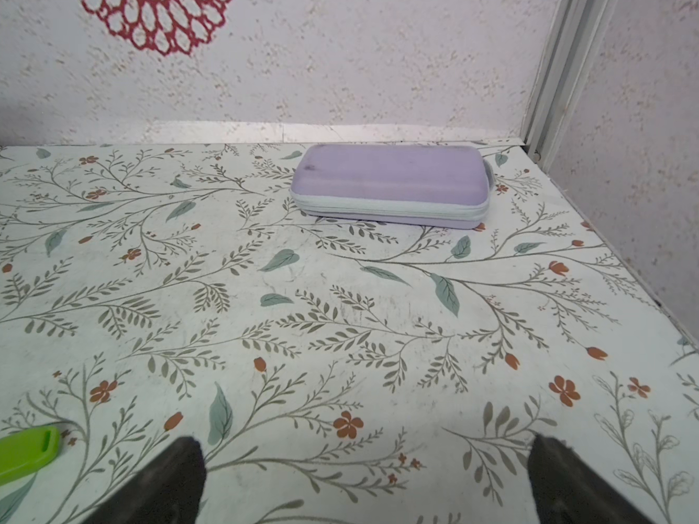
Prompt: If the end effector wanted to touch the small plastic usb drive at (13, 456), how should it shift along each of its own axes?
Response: left 17.1 cm; down 6.7 cm; forward 4.7 cm

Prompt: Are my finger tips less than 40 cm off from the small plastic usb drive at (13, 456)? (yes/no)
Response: yes

